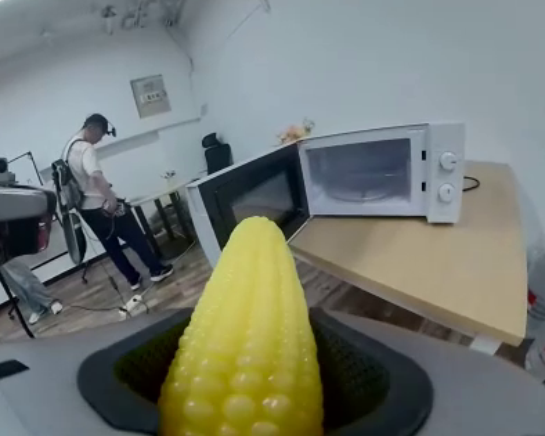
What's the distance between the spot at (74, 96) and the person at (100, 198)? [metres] ~1.82 meters
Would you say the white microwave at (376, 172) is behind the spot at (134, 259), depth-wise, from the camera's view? no
